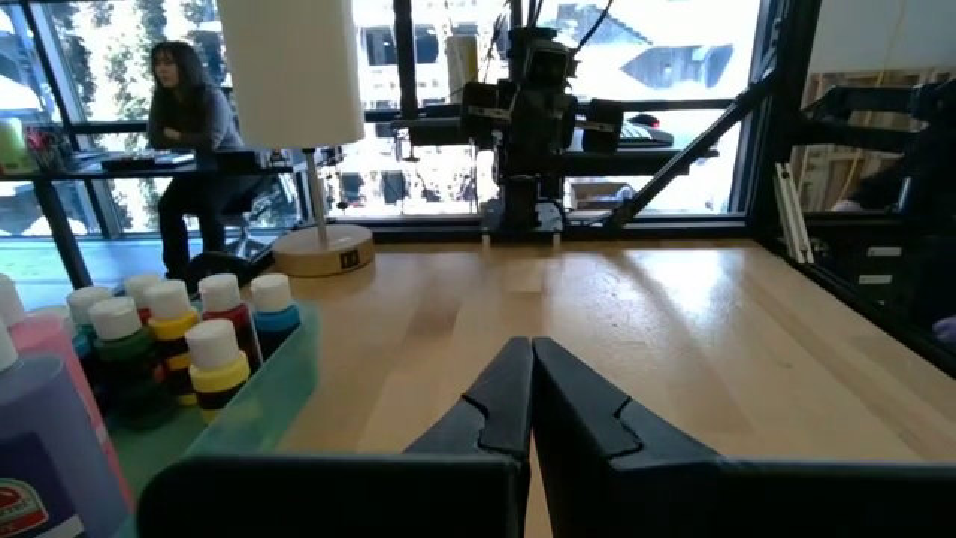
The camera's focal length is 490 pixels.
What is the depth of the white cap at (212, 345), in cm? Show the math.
Real size: about 3.0 cm
Edge pixels: (206, 321), (218, 367)
Size in the image = sqrt((218 - 206)^2 + (367 - 321)^2) = 48 px
Depth = focal length * real size / size in the image = 490 * 3.0 / 48 = 30.6 cm
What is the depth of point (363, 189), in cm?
319.6
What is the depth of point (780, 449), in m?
0.33
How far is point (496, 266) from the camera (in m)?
0.66
